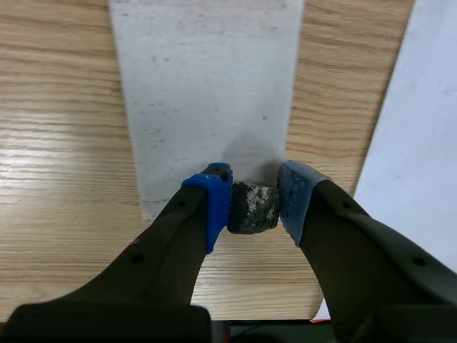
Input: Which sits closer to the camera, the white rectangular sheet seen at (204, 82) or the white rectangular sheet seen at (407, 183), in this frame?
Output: The white rectangular sheet seen at (204, 82)
